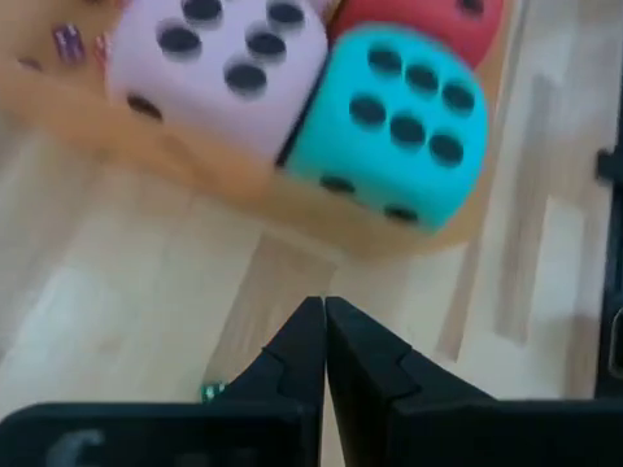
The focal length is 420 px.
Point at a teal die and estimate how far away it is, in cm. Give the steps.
Pixel: (388, 147)
Edges: (318, 88), (483, 159)
Size in the image = √((483 - 318)² + (159 - 88)²) = 180 px
True size ≈ 7.9 cm
Depth = focal length × true size / size in the image = 420 × 7.9 / 180 = 18.4 cm
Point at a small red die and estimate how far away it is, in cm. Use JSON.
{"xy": [461, 21], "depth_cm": 20.5}
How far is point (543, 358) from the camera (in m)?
0.260
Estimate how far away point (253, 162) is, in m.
0.179
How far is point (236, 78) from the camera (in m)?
0.166
